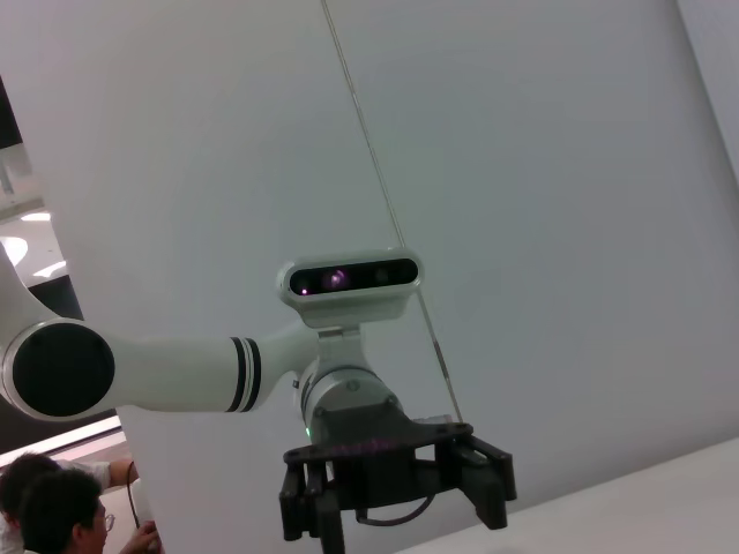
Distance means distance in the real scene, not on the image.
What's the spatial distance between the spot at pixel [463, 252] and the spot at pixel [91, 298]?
39.9 centimetres
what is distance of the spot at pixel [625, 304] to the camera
75.8 centimetres
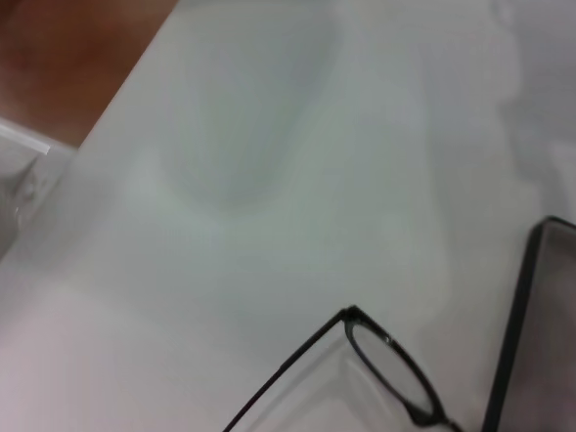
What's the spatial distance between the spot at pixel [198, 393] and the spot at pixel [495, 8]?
33.2 centimetres
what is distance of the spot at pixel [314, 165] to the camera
37.7 centimetres
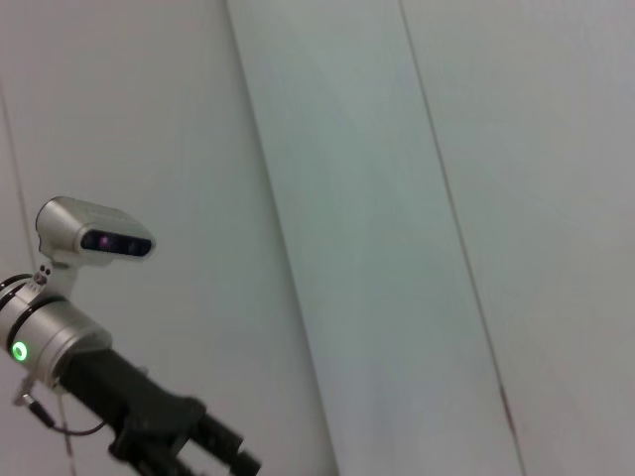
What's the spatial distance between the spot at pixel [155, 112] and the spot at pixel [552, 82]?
53.8 centimetres
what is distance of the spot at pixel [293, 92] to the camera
83.1 centimetres
